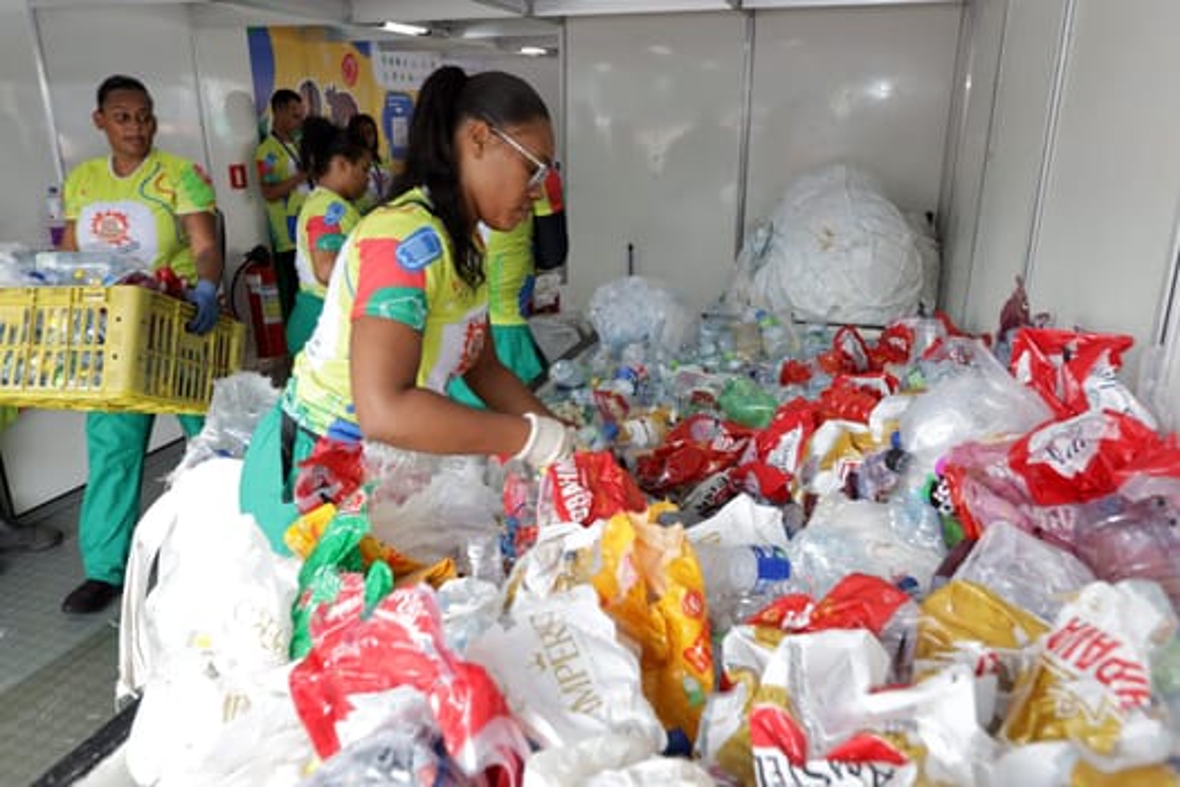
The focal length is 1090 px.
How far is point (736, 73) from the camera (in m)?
4.62
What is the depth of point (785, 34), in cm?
448.7
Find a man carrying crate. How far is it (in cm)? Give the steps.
Position in the image: (156, 237)
Edges: (106, 605), (147, 88)
Size in pixels = sqrt((147 - 106)^2 + (605 - 88)^2) = 519 px
Real size: about 175.1 cm
Depth = focal length * real size / size in pixels = 1090 * 175.1 / 519 = 367.7 cm
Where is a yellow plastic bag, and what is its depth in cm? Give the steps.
Position in the image: (659, 612)
Edges: (632, 513), (693, 738)
Size in pixels = sqrt((693 - 632)^2 + (738 - 513)^2) = 233 px
Real size: about 35.0 cm
Depth = focal length * real size / size in pixels = 1090 * 35.0 / 233 = 163.7 cm
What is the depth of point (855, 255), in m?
3.78
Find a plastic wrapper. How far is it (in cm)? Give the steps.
Position in the image: (403, 664)
Edges: (313, 630), (527, 745)
Size in pixels = sqrt((527 - 313)^2 + (745 - 630)^2) = 243 px
Real size: about 32.5 cm
Depth = focal length * real size / size in pixels = 1090 * 32.5 / 243 = 145.8 cm
